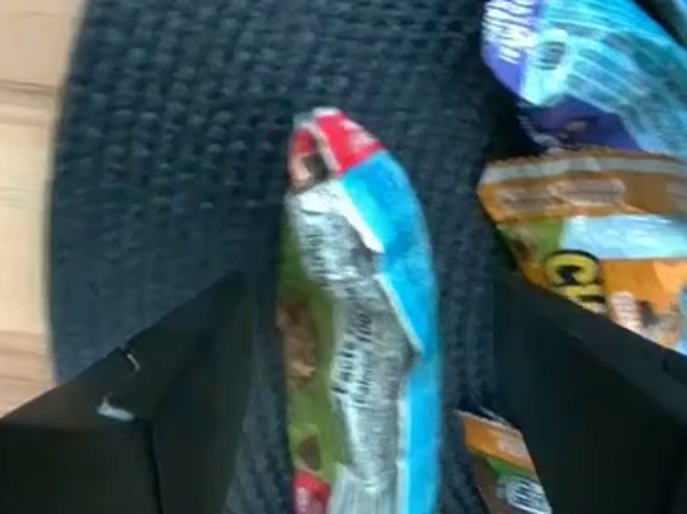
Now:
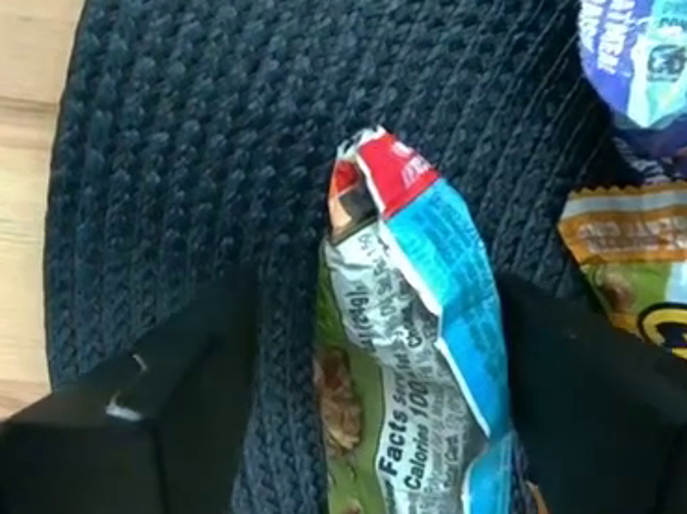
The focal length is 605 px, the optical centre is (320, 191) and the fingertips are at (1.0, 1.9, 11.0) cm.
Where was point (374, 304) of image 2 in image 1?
[328, 244]
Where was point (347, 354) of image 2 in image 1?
[306, 296]
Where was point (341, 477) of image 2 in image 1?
[300, 405]
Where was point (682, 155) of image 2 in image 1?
[572, 130]
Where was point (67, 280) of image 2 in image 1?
[66, 239]
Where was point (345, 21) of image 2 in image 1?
[304, 20]
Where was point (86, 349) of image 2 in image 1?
[82, 300]
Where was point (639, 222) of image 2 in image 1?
[541, 186]
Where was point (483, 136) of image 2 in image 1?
[419, 118]
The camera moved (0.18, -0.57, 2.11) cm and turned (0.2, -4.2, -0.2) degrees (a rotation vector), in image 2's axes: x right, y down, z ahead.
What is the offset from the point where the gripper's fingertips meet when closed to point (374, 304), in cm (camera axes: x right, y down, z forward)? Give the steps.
Match in image 1: (328, 244)
Lens distortion: small
With the camera's turn undone = (328, 244) rotated by (-0.2, 4.2, 0.2) degrees = (372, 246)
Shift in y = 246 - 304 = -58 px
Pixels from centre = 246 - 191 = 55 px
Depth = (focal length * move down - pixels from centre * move ahead) / shift = (605 * (-0.57) - 55 * 2.11) / (-58) = (-344.85 - 116.05) / (-58) = -460.9 / (-58) = 7.9 cm
Right of the camera = (x - centre x) * depth / focal length = (374 - 320) * 7.9 / 605 = 0.7 cm
Down from the camera = (y - centre y) * depth / focal length = (304 - 191) * 7.9 / 605 = 1.5 cm
Offset = (right, down, depth) - fingertips = (0.7, 1.5, 7.9) - (1.0, 1.9, 11.0) = (-0.3, -0.4, -3.1) cm
If I closed now, would that point be between the fingertips? maybe
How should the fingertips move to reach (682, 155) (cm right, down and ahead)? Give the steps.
Match in image 1: (572, 130)
Lens distortion: small
With the camera's turn undone = (572, 130) rotated by (-0.2, 4.2, 0.2) degrees = (626, 131)
Shift in x = 626 - 682 = -56 px
Pixels from centre = 626 - 320 = 306 px
Depth = (focal length * move right - pixels from centre * move ahead) / shift = (605 * 0.18 - 306 * 2.11) / (-56) = (108.9 - 645.66) / (-56) = -536.76 / (-56) = 9.6 cm
Right of the camera = (x - centre x) * depth / focal length = (682 - 320) * 9.6 / 605 = 5.7 cm
Down from the camera = (y - centre y) * depth / focal length = (155 - 191) * 9.6 / 605 = -0.6 cm
Offset = (right, down, depth) - fingertips = (5.7, -0.6, 9.6) - (1.0, 1.9, 11.0) = (4.7, -2.5, -1.4) cm
If I closed now, would that point be between the fingertips? no
